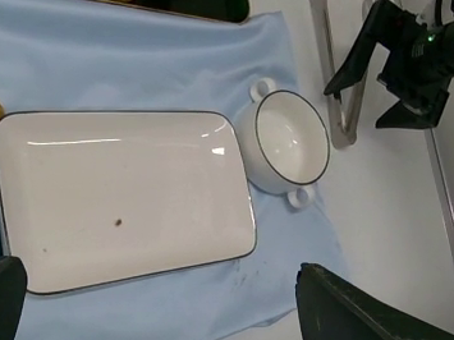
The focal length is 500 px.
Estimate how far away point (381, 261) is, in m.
0.657
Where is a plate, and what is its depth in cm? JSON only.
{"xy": [114, 196], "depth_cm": 46.2}
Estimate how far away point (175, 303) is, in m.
0.478
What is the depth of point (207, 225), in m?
0.501
